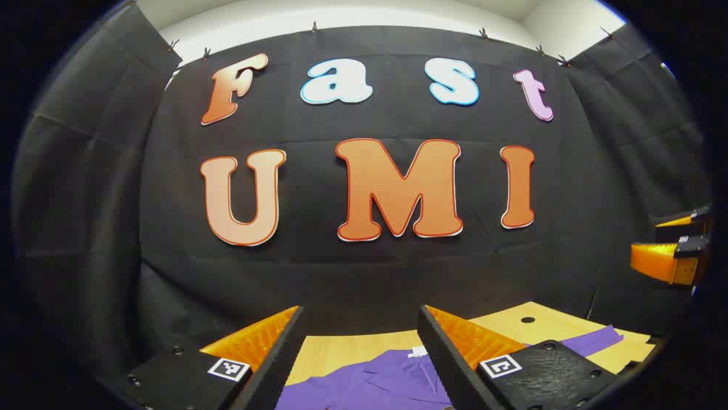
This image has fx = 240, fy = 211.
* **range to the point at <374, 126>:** 69.0 centimetres
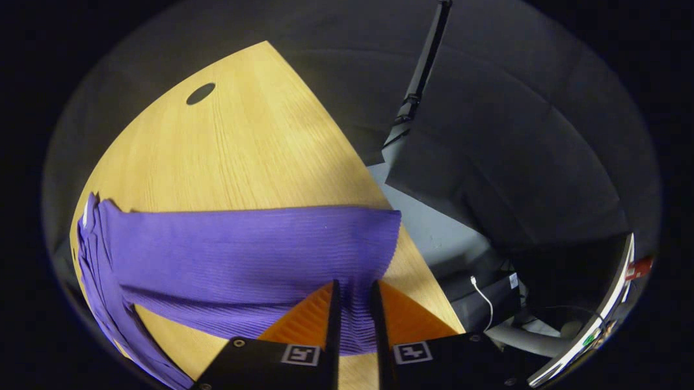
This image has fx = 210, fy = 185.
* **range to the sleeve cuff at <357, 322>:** 11.8 centimetres
